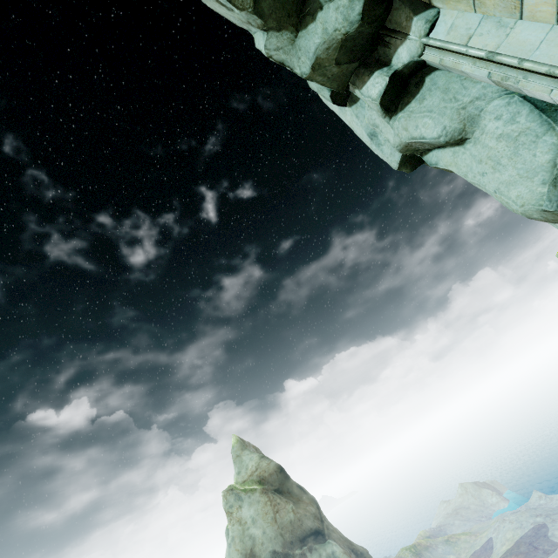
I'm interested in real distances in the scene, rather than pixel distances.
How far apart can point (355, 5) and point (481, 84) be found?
2628mm

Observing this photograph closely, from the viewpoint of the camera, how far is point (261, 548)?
32281mm

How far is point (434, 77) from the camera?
547 centimetres

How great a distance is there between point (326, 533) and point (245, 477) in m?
12.0

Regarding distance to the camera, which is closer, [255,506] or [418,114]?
[418,114]

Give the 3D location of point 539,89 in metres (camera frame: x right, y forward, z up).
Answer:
(3.55, 3.81, 2.59)

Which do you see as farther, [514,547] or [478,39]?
[514,547]

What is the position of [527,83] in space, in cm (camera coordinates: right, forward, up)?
(347, 389, 273)

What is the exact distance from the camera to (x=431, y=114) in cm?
566

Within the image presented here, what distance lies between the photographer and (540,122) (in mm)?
4480

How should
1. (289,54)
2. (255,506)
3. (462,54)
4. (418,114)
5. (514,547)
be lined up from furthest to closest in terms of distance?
(514,547) → (255,506) → (289,54) → (418,114) → (462,54)

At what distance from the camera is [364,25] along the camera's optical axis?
5105mm

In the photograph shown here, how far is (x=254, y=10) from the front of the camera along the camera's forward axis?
5.67 m

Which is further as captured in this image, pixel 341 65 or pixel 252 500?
pixel 252 500

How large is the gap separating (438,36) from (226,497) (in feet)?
154

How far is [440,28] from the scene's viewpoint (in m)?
4.64

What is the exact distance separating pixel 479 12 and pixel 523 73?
3.98 feet

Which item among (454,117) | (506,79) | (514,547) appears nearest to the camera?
(506,79)

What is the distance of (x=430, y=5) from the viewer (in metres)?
4.71

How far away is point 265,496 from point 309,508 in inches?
228

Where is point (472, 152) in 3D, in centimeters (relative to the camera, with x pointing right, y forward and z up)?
(383, 553, 251)

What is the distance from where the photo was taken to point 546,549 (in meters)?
37.6

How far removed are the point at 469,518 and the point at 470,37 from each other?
96.3 metres
